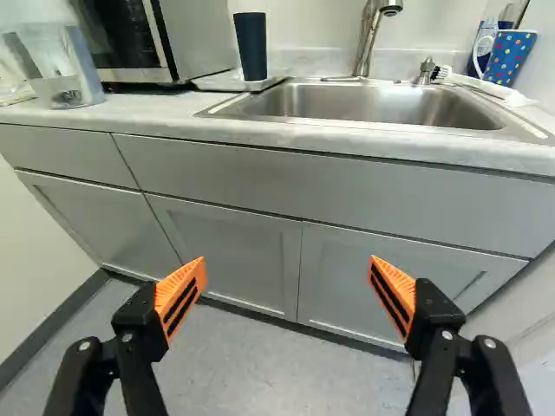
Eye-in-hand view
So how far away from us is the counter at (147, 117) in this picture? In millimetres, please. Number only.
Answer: 408
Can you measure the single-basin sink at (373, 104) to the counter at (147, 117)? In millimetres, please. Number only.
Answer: 632
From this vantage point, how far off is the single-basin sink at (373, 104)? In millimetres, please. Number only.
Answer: 658
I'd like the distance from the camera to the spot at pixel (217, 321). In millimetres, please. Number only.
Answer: 888
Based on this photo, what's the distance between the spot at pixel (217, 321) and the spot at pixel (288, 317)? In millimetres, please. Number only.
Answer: 321
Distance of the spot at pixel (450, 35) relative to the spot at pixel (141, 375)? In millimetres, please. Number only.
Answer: 1015
